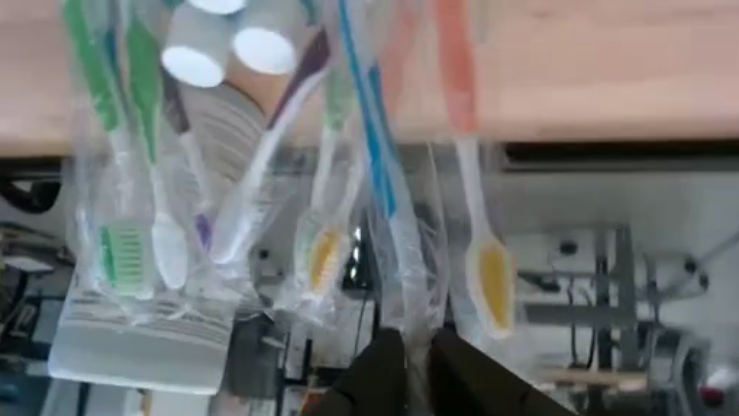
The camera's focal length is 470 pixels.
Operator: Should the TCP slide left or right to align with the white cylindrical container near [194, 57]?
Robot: left
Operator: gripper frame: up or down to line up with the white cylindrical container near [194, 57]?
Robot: up
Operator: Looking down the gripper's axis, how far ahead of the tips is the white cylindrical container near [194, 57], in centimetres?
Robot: ~8.5 cm
